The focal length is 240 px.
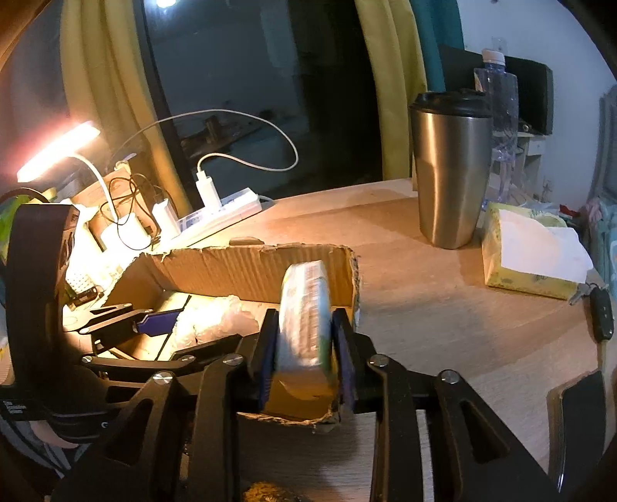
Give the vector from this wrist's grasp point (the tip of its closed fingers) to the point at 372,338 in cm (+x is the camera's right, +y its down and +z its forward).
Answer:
(5.6, 3.6, 5.7)

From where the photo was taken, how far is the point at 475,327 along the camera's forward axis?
0.16 metres

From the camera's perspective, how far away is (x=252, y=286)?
22.8 cm

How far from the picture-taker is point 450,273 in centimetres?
21.5

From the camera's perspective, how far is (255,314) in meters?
0.23

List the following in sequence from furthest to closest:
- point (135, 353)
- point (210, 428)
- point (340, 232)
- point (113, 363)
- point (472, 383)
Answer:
point (340, 232) → point (135, 353) → point (472, 383) → point (113, 363) → point (210, 428)

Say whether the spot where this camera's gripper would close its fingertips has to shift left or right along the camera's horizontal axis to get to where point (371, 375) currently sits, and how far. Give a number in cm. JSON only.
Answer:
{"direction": "right", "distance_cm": 2.1}

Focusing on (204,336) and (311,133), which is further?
(311,133)

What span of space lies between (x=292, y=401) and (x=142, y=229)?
0.42 m

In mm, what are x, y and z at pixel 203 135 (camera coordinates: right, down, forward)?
(-286, -328, 567)

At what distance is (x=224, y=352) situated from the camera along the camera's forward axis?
5.17 inches

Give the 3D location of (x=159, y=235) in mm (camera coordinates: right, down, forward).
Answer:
(-314, -36, 443)

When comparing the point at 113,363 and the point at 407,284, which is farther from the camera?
the point at 407,284

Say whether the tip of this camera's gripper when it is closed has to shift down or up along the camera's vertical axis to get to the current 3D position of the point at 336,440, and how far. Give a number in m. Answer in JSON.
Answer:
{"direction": "down", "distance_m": 0.095}

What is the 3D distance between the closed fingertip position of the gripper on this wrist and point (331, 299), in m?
0.09

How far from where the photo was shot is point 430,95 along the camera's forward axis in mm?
176

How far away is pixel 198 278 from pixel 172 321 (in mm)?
85

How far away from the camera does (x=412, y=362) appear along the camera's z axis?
15.9 cm

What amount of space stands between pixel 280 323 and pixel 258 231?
272mm

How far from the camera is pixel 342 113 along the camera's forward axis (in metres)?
0.71

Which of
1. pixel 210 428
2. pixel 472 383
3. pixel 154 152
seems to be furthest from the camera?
pixel 154 152

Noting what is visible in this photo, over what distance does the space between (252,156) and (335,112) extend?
32.5 cm

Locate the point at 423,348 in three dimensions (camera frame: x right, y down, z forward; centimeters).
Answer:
(9.7, 7.8, 16.5)

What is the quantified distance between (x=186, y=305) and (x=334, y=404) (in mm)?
224

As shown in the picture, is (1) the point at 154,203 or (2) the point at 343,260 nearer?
(2) the point at 343,260

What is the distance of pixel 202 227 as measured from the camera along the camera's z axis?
0.37m

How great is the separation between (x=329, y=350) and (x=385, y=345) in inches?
4.17
